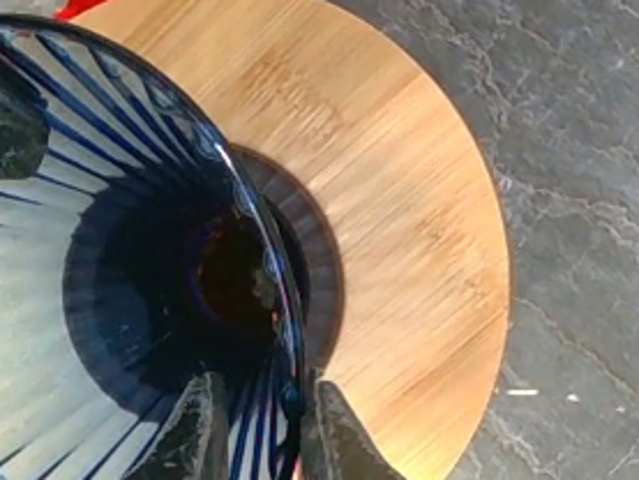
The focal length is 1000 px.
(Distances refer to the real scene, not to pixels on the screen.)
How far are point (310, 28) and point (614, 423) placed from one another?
144 mm

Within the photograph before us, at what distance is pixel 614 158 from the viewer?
265mm

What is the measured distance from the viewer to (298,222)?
0.19 metres

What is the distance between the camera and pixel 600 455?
0.27 metres

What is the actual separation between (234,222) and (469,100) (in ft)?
0.31

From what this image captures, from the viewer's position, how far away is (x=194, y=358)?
211 millimetres

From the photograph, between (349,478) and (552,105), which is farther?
(552,105)

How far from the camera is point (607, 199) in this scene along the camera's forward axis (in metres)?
0.27

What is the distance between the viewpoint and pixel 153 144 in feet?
0.58

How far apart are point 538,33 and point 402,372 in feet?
0.40

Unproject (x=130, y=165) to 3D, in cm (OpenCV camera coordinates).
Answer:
(-3.6, -1.4, 18.7)

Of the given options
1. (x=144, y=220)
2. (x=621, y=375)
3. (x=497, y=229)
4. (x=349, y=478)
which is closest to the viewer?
(x=349, y=478)

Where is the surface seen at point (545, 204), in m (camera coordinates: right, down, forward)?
(0.060, -0.009, 0.271)

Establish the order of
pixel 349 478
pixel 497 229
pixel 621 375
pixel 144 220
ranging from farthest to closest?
pixel 621 375
pixel 144 220
pixel 497 229
pixel 349 478

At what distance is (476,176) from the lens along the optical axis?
0.596 feet

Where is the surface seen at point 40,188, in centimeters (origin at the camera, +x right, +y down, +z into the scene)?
(-5.3, -1.0, 18.9)

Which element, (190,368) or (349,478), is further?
(190,368)

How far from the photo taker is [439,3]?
27.6cm

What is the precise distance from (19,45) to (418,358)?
3.51 inches

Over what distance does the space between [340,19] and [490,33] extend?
0.317ft

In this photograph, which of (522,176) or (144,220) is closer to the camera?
(144,220)

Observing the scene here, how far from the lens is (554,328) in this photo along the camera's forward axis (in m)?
0.27

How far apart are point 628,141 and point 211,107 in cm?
12.3
